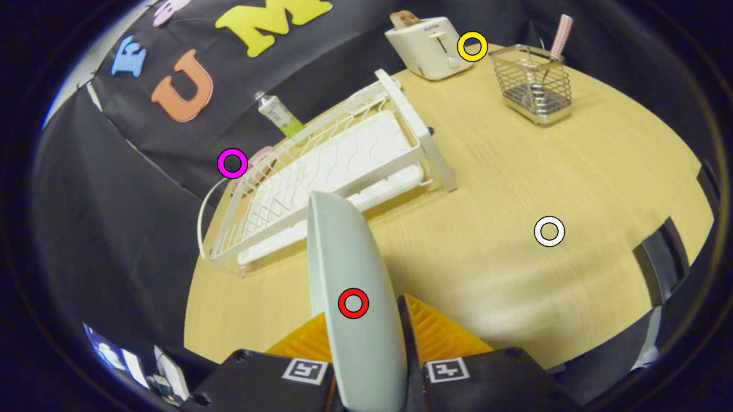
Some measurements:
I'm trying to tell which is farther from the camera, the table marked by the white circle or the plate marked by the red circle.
table
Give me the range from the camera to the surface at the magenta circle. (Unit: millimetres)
887
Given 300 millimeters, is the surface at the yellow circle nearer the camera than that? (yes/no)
no
